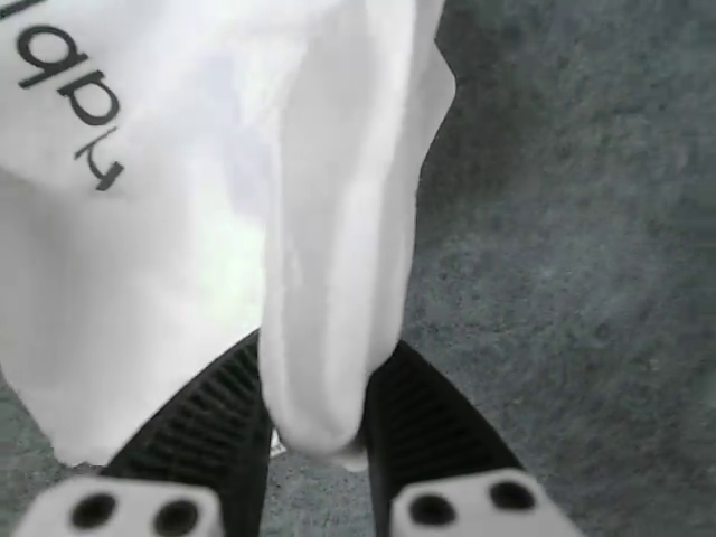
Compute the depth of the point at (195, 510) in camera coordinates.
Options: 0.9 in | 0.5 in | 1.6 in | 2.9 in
2.9 in
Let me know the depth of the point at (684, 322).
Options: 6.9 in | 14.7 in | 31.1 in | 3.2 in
6.9 in
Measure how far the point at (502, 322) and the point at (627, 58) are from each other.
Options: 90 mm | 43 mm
90 mm
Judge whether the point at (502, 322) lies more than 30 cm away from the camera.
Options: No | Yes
No
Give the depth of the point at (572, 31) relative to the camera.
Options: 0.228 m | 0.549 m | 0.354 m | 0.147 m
0.147 m
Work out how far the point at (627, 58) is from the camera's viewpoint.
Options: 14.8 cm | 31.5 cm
14.8 cm
